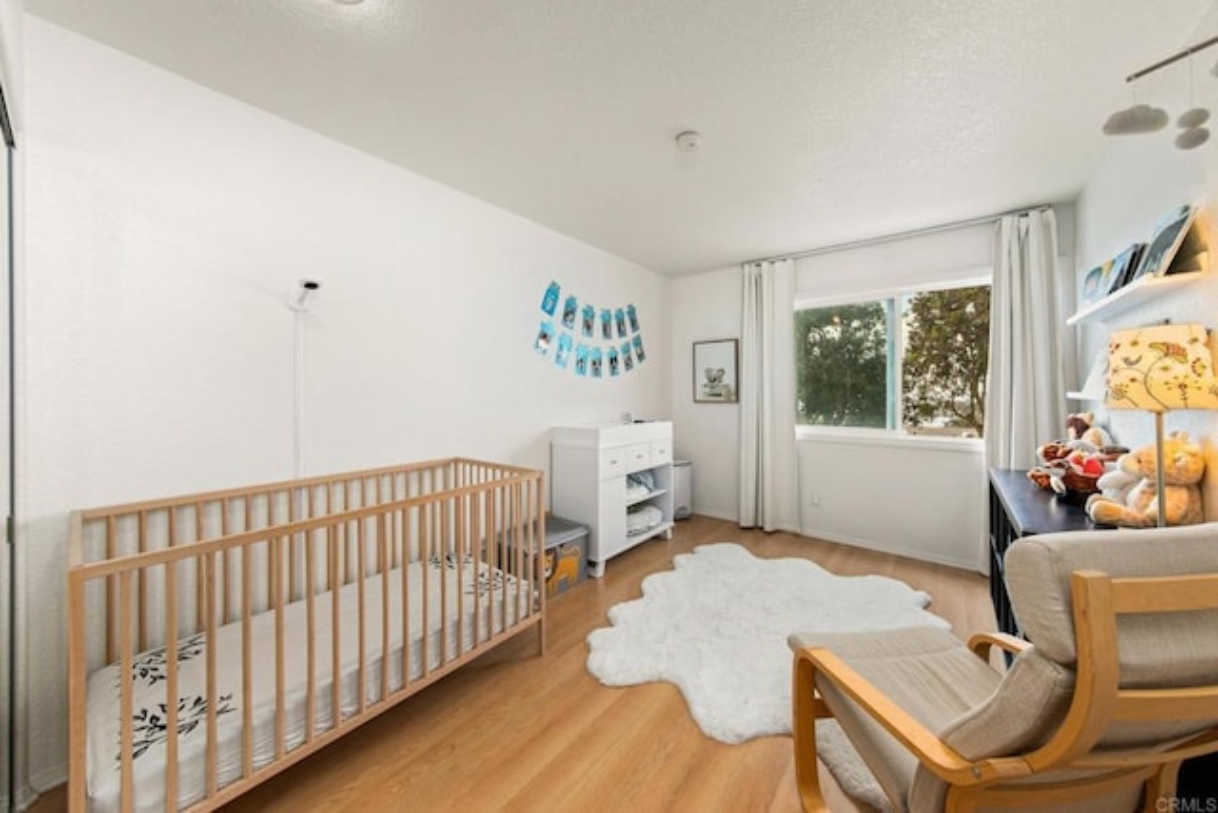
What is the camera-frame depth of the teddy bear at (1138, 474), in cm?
143.5
